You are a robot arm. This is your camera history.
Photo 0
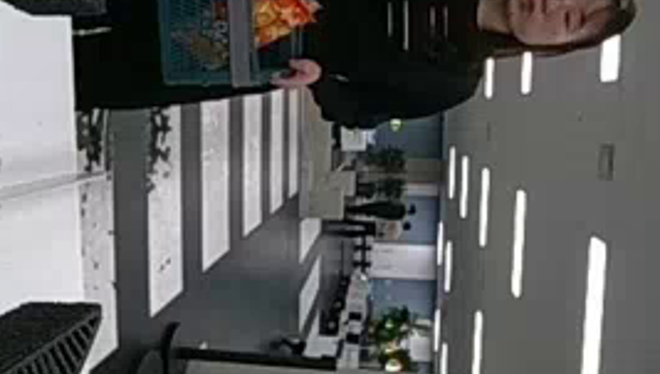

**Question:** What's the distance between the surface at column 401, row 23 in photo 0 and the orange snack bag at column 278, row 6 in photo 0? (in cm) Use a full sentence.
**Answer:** The distance of the surface at column 401, row 23 in photo 0 from the orange snack bag at column 278, row 6 in photo 0 is about 33cm.

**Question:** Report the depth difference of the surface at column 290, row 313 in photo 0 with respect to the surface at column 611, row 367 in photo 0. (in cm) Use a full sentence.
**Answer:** The range offset of the surface at column 290, row 313 in photo 0 beyond the surface at column 611, row 367 in photo 0 is 274cm.

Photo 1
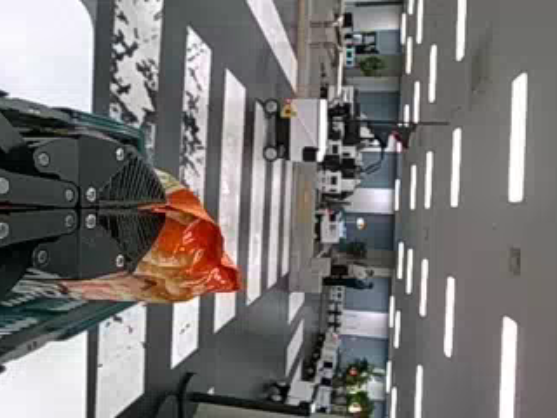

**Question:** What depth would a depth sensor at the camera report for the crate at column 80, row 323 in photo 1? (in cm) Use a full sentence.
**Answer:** Measured from the camera, the crate at column 80, row 323 in photo 1 is 35cm away.

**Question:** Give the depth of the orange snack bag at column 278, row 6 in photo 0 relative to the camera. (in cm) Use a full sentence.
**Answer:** Measured from the camera, the orange snack bag at column 278, row 6 in photo 0 is 86cm away.

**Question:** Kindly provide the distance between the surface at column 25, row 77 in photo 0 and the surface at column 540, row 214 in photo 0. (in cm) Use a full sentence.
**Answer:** The distance of the surface at column 25, row 77 in photo 0 from the surface at column 540, row 214 in photo 0 is about 569cm.

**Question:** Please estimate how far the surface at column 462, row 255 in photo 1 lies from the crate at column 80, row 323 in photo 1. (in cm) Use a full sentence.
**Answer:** The surface at column 462, row 255 in photo 1 and the crate at column 80, row 323 in photo 1 sit about 597cm from each other.

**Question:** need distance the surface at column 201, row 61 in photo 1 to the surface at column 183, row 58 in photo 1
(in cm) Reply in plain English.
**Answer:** Straight-line distance, the surface at column 201, row 61 in photo 1 to the surface at column 183, row 58 in photo 1: 27cm.

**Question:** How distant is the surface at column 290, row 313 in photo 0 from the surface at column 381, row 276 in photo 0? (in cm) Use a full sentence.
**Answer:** The Euclidean distance from the surface at column 381, row 276 in photo 0 to the surface at column 290, row 313 in photo 0 measures 862cm.

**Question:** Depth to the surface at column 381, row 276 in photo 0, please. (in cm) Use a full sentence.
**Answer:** From where the picture was taken, the surface at column 381, row 276 in photo 0 is about 1494cm away.

